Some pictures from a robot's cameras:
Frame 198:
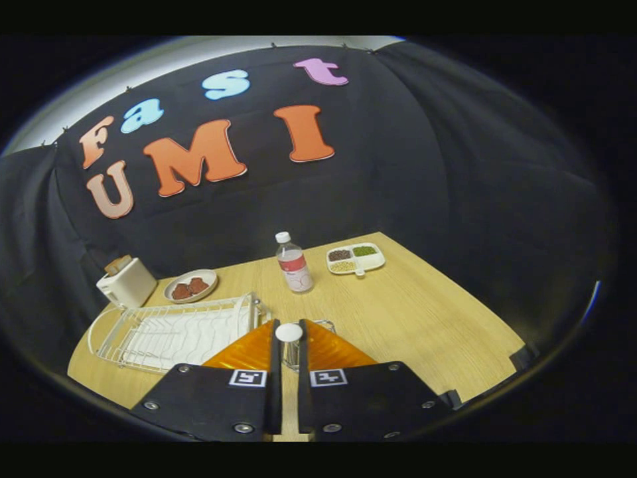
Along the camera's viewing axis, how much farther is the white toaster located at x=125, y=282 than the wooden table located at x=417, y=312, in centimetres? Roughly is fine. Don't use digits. eight centimetres
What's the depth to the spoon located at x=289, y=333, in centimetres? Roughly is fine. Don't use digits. eleven centimetres
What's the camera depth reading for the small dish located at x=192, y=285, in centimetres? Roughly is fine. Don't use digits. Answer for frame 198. fifty-eight centimetres
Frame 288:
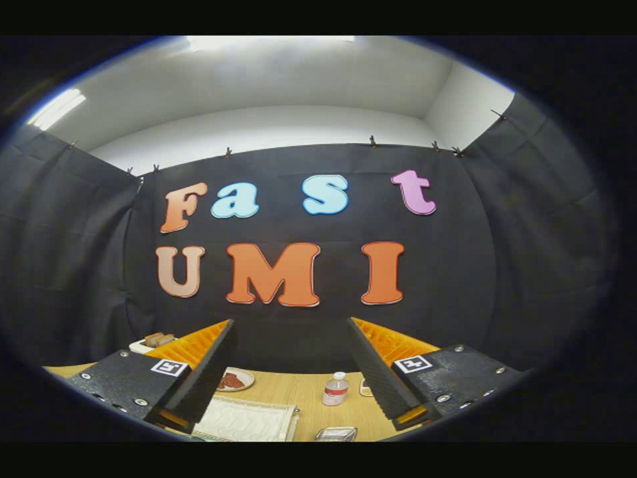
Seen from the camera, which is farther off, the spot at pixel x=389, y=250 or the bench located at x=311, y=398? the spot at pixel x=389, y=250
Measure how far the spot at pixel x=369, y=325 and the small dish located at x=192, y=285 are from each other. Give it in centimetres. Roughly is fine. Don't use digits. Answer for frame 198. fifty-three centimetres
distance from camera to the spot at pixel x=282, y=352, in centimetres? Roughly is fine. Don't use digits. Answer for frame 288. seventy-one centimetres
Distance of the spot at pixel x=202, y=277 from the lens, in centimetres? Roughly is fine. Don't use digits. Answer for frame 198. sixty-four centimetres
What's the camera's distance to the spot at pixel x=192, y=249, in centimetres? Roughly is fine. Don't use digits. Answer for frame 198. seventy-five centimetres
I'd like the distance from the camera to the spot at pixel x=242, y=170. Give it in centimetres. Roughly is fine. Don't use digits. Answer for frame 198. sixty-nine centimetres
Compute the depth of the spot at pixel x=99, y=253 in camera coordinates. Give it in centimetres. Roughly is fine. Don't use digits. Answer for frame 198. sixty-four centimetres
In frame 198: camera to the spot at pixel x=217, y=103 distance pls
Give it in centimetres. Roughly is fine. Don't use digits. fifty-six centimetres
